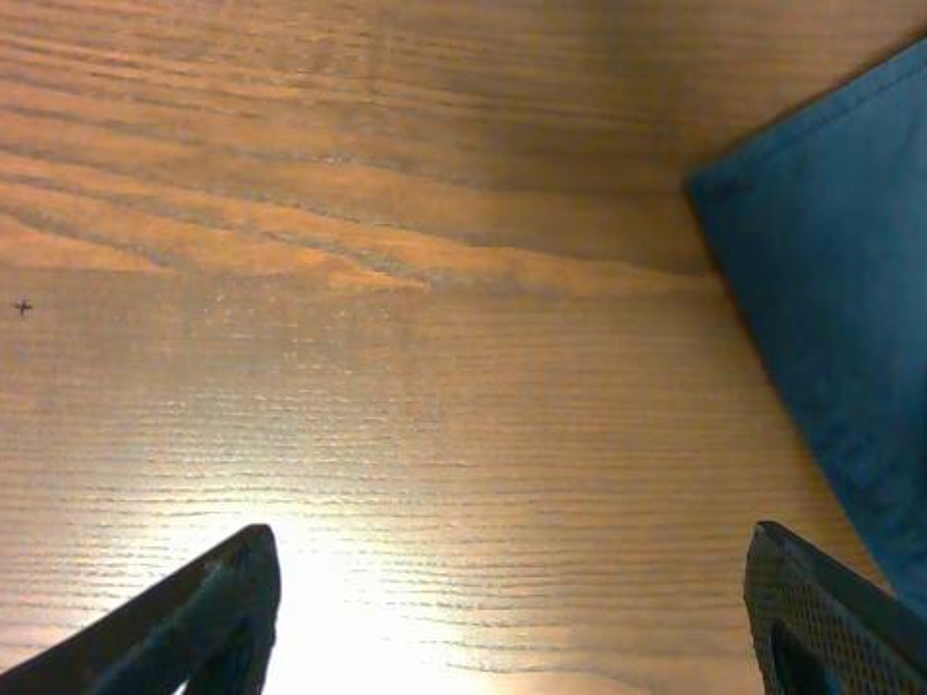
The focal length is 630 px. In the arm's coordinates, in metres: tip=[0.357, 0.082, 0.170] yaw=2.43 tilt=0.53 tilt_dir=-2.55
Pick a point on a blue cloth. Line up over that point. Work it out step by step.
Blue cloth: at (914, 219)
Where the gripper would land: (445, 456)
Offset right in the image ≈ 0.220 m
Offset up in the image ≈ 0.112 m
Image right, in the arm's axes = (cos(yaw), sin(yaw)) = (cos(2.43), sin(2.43)) = (-0.757, 0.653)
Image up, in the arm's axes = (-sin(yaw), cos(yaw)) = (-0.653, -0.757)
Move = offset right × image right + offset up × image up = 0.220 × (-0.757, 0.653) + 0.112 × (-0.653, -0.757) = (-0.240, 0.059) m
Goal = tip + move = (0.357, 0.082) + (-0.240, 0.059) = (0.117, 0.141) m
Length of the move = √((-0.240)² + 0.059²) = 0.247 m
Already lined up (within 0.02 m)? 0.247 ≥ 0.02, so no
